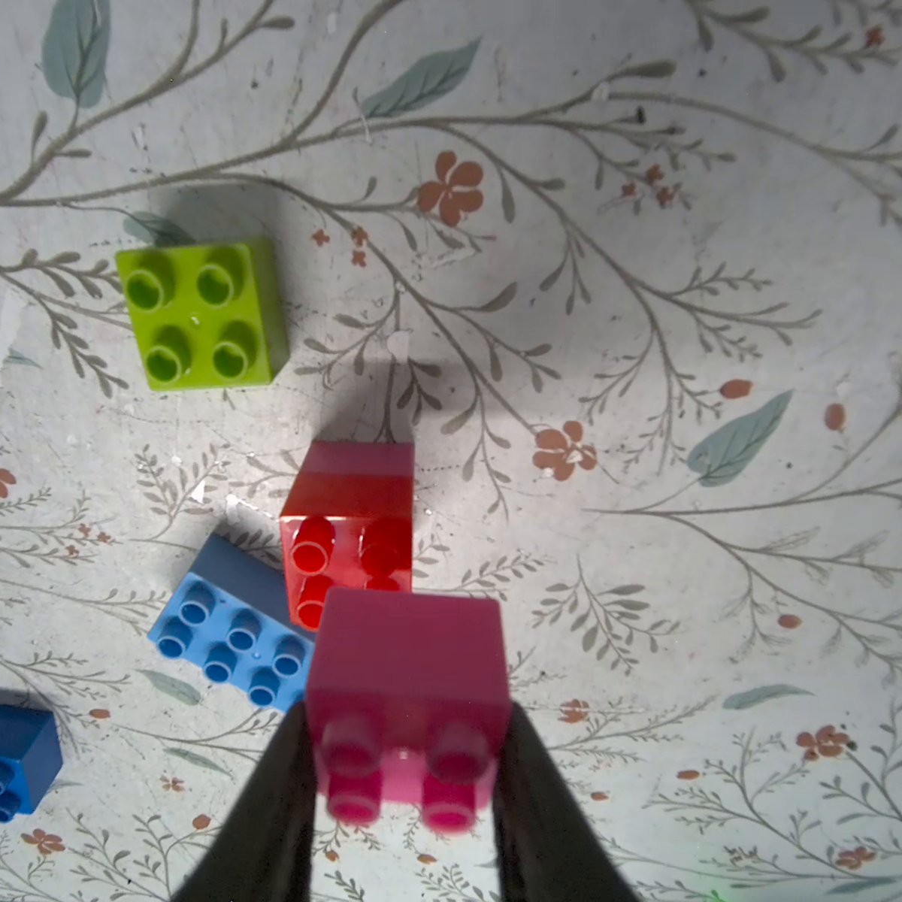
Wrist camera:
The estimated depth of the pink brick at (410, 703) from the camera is 7.7 cm.
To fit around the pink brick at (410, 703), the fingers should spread 3.1 cm.
